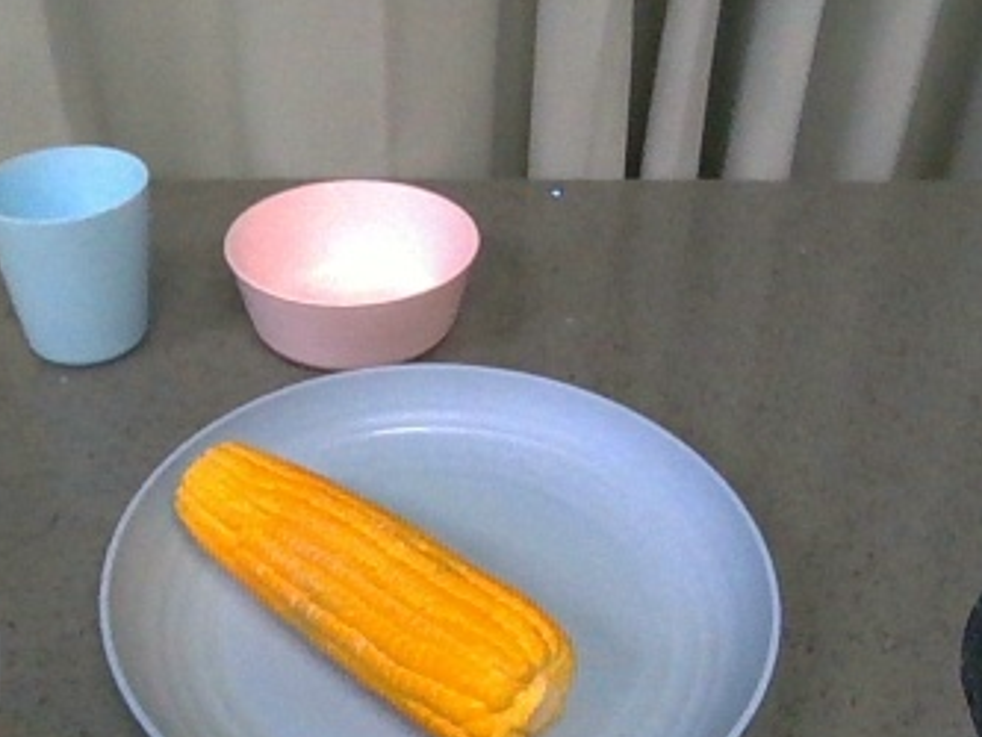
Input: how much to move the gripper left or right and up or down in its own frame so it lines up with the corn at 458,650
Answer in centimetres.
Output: right by 1.5cm, then down by 17.9cm
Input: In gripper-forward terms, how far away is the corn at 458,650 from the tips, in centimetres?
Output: 18.4cm
